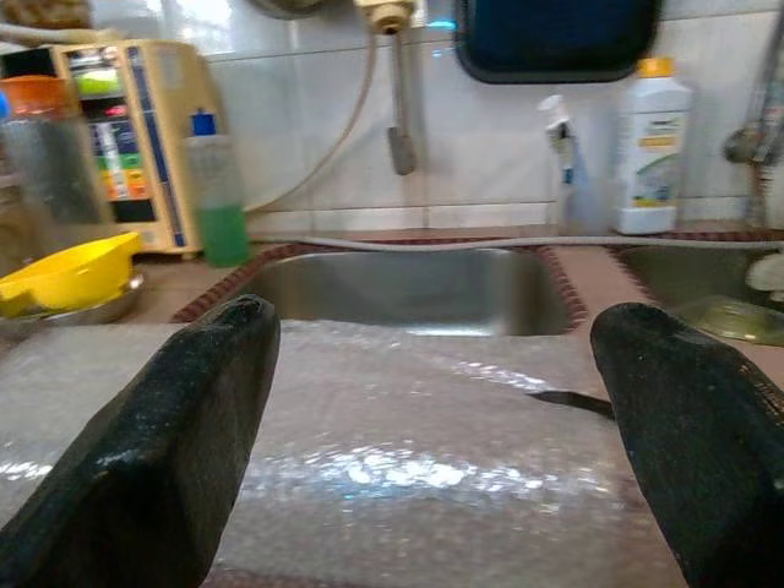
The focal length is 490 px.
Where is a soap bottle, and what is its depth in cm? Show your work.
Location: (218, 199)
Edges: (206, 113), (227, 266)
Span in pixels = √((227 − 206)² + (266 − 113)²) = 154 px
Physical span ≈ 19.6 cm
Distance = focal length × physical span ÷ span in pixels = 490 × 19.6 ÷ 154 = 62.4 cm
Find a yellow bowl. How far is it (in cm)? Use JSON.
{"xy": [88, 275], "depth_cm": 49.6}
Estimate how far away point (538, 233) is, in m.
0.717
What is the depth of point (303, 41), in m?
0.719
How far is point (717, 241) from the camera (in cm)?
63.3
